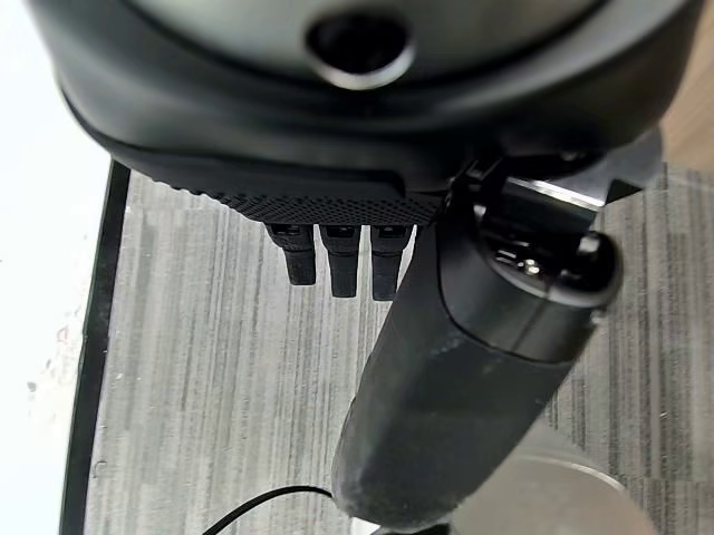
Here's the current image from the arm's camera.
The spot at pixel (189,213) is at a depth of 71.2 centimeters.
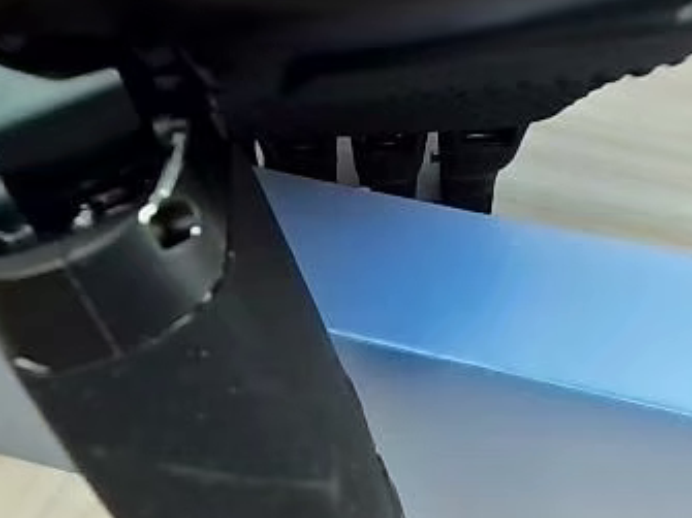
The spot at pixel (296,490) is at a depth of 7.2 centimeters.
